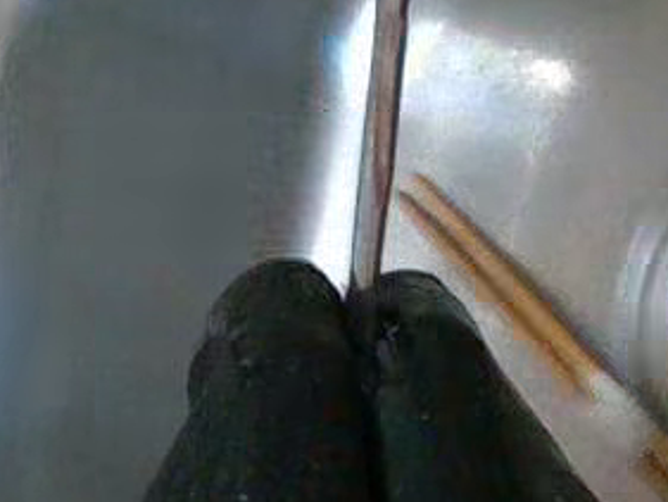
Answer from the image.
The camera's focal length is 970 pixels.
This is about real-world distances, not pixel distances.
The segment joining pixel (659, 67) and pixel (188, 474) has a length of 26.6 cm.
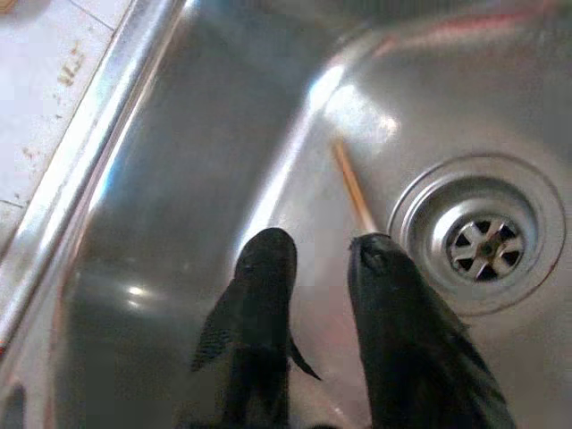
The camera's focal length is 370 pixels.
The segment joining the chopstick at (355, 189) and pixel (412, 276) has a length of 22.0 cm.
